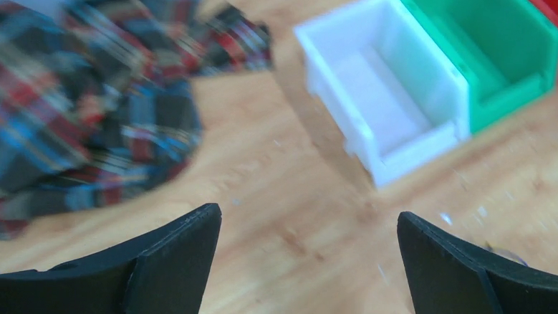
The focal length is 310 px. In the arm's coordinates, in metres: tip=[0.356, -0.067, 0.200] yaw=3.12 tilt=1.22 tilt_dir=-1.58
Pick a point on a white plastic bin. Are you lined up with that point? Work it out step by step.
White plastic bin: at (389, 85)
Spot straight below the gripper: (314, 254)
Offset right in the picture ≈ 0.091 m
Offset up in the picture ≈ 0.206 m
Picture right, in the arm's axes = (cos(yaw), sin(yaw)) = (cos(3.12), sin(3.12)) = (-1.000, 0.022)
Picture up, in the arm's axes = (-sin(yaw), cos(yaw)) = (-0.022, -1.000)
Move = offset right × picture right + offset up × picture up = 0.091 × (-1.000, 0.022) + 0.206 × (-0.022, -1.000) = (-0.096, -0.204) m
Goal = tip + move = (0.356, -0.067) + (-0.096, -0.204) = (0.260, -0.271) m
Length of the move = √((-0.096)² + (-0.204)²) = 0.225 m
Lined up (within 0.02 m)? 0.225 ≥ 0.02, so no
